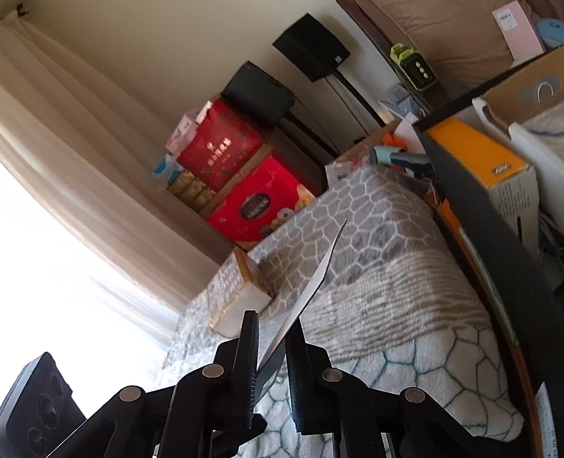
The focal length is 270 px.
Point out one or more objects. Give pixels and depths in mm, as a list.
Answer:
- red cartons (259, 196): 839 mm

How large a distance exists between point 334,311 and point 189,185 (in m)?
0.843

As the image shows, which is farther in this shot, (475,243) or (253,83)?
(253,83)

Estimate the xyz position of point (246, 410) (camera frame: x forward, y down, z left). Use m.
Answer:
(0.065, 0.052, 0.010)

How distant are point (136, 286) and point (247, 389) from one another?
2.387 feet

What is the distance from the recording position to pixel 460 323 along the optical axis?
6.31 inches

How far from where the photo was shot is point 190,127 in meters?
0.836

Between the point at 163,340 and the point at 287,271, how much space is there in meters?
0.595

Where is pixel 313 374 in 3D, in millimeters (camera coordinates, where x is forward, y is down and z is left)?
(79, 47, -11)

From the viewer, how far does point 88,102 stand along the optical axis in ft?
2.802

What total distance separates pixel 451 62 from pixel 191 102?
1059 millimetres

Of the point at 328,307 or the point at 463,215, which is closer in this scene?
the point at 463,215

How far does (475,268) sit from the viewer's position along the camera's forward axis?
21.8 centimetres

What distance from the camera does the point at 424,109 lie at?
47.0cm

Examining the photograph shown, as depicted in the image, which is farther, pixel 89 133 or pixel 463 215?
pixel 89 133

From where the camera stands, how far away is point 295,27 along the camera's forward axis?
73.0cm

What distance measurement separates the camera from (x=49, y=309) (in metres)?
0.542

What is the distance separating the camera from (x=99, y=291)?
2.087 feet
